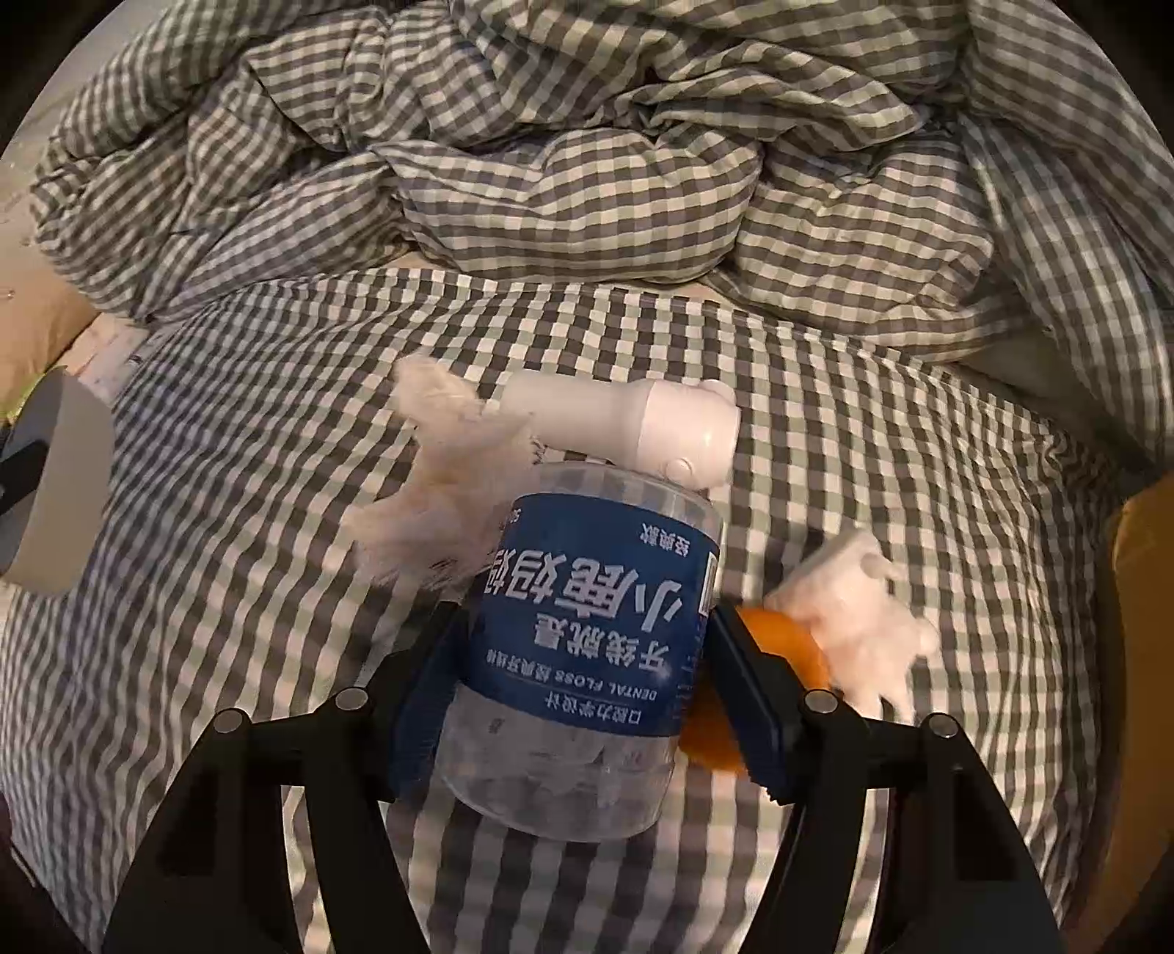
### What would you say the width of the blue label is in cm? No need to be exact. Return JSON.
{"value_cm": 5}

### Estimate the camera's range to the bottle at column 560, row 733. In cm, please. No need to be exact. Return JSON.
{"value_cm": 8}

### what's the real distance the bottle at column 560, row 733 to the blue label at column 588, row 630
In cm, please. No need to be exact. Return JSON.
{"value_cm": 2}

